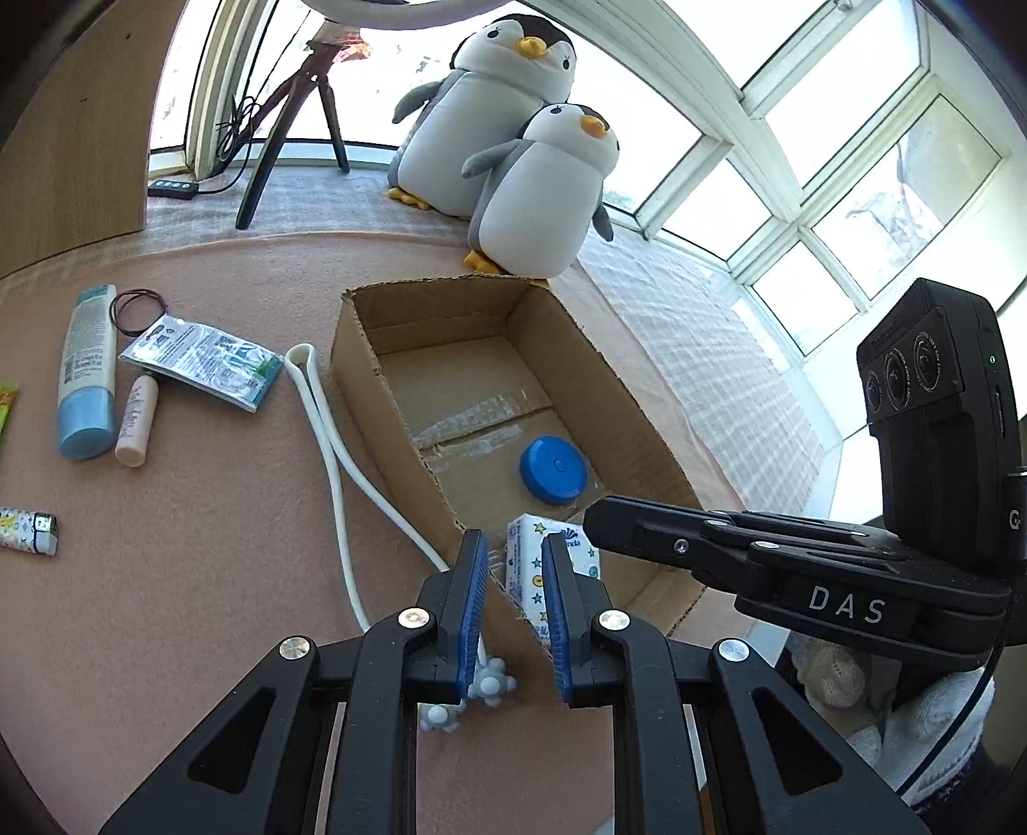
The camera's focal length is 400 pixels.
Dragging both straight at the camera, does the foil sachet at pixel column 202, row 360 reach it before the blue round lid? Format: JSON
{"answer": "yes"}
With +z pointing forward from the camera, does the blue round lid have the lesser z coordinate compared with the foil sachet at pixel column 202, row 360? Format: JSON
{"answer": "no"}
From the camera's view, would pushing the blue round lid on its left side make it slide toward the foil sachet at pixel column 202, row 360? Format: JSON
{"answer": "no"}
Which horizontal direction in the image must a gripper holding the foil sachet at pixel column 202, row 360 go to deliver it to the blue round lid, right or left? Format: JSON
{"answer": "right"}
